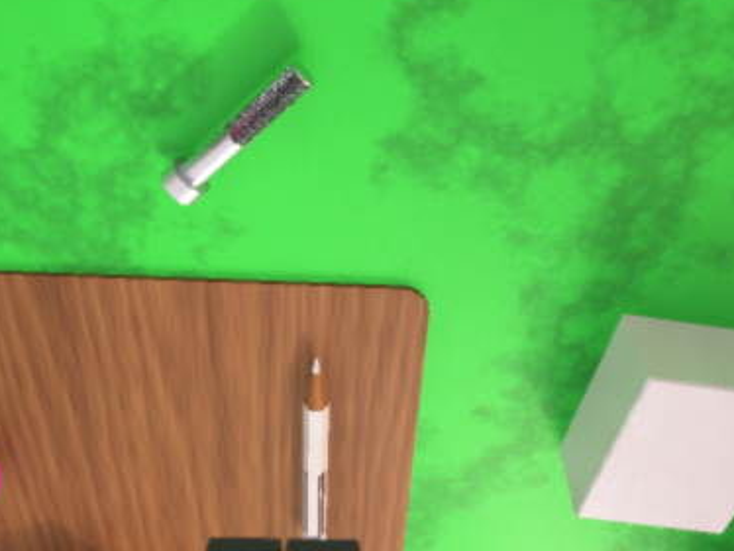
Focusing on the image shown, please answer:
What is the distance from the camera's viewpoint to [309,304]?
24.0 centimetres

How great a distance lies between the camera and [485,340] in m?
0.250

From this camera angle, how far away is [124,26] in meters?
0.187

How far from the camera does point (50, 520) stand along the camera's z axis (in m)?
0.311

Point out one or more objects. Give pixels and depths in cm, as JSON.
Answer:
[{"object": "bolt", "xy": [234, 136], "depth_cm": 19.5}, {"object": "box", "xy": [681, 424], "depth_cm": 23.1}, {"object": "pencil", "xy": [314, 455], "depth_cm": 27.1}]

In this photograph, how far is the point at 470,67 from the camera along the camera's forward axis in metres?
0.192

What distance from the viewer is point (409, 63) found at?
192 millimetres

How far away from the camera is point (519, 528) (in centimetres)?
31.3

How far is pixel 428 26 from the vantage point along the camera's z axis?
18.6 cm
